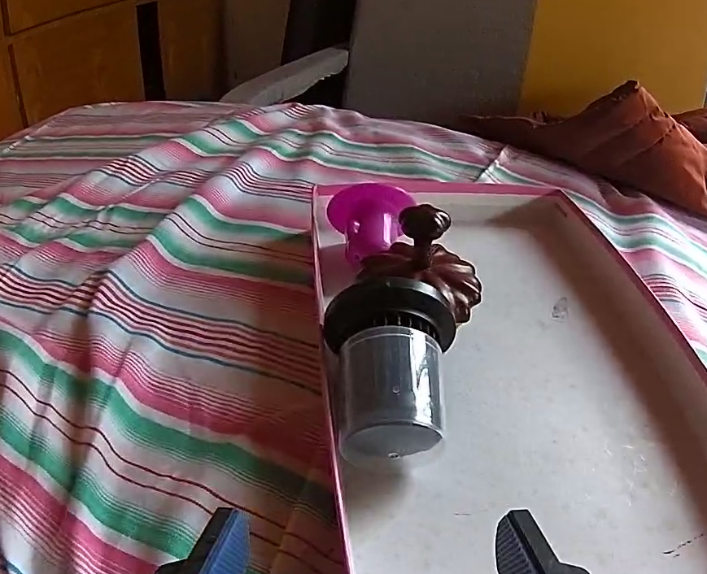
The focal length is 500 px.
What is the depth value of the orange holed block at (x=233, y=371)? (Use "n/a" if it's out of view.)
n/a
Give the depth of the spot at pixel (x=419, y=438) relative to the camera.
The camera is 7.1 in from the spot at pixel (x=419, y=438).
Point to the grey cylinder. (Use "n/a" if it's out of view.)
(x=391, y=379)
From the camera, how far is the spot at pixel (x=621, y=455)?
7.9 in.
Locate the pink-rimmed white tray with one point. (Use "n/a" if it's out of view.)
(x=578, y=387)
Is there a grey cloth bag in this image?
nope
